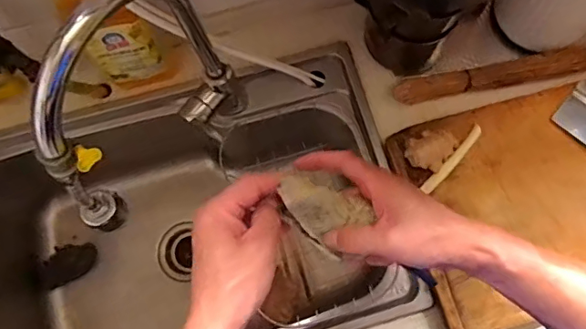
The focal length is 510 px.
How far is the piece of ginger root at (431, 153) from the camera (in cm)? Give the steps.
Edges: (404, 144), (459, 144)
Physical size: about 8.0 cm
Size in pixels = 459 - 404 = 55 px
Distance = focal length * physical size / size in pixels = 510 * 8.0 / 55 = 74.2 cm
